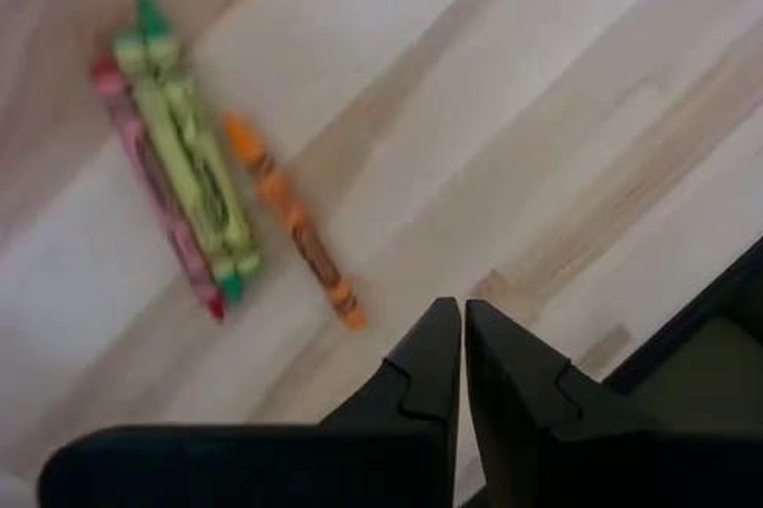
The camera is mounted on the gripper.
the orange crayon at pixel column 274, row 184 distance (gripper tips) (centimeters) = 9.0
the magenta crayon at pixel column 111, row 86 horizontal offset from tool tip (centimeters; count right as positive) = -9.8
wrist-cam vertical offset from the gripper's centerline to the magenta crayon at pixel column 111, row 86 (centimeters; use signs: + is up) = 4.6
end effector to the magenta crayon at pixel column 111, row 86 axial (centimeters) = 5.1
